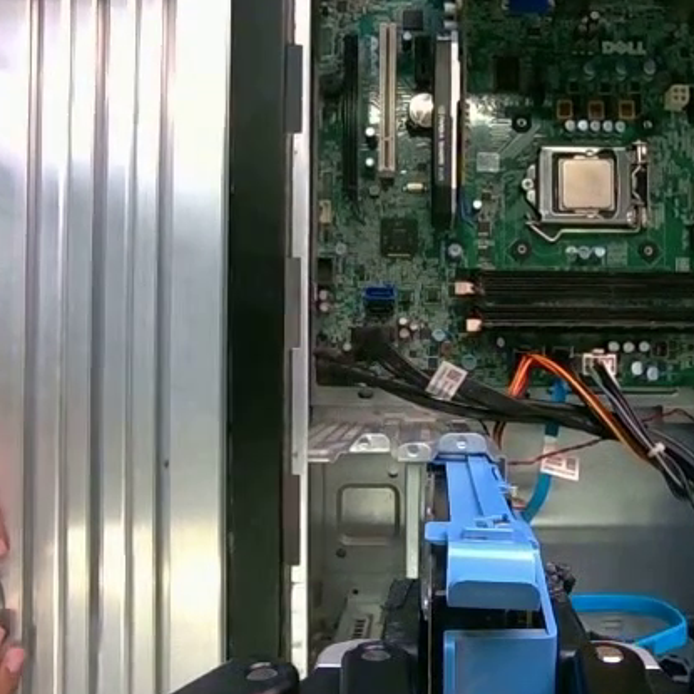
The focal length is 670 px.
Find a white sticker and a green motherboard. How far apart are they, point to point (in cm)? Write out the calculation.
White sticker: pixel (447, 378), depth ≈ 31.4 cm
Green motherboard: pixel (596, 89), depth ≈ 38.8 cm
Difference across the image ≈ 18.9 cm
Depth difference = 38.8 − 31.4 = 7.4 cm
Distance = √(difference across the image² + depth difference²) = √(18.9² + 7.4²) = 20.3 cm
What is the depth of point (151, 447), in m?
0.40
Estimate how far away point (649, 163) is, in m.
0.39
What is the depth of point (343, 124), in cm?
38.2
